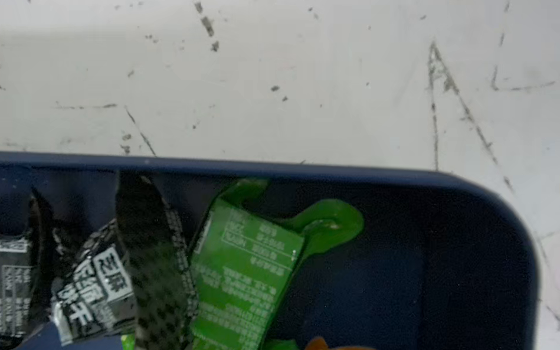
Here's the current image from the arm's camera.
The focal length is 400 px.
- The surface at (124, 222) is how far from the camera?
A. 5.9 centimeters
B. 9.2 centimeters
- B.
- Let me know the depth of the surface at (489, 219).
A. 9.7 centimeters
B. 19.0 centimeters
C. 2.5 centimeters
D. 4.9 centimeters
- A.
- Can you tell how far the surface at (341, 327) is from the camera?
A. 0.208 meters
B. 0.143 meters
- B.
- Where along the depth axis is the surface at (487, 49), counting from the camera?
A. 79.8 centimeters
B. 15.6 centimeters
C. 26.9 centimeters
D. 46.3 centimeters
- B.
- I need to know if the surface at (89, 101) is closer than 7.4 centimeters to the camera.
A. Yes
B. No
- B.
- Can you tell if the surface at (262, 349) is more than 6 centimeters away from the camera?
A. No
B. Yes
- B.
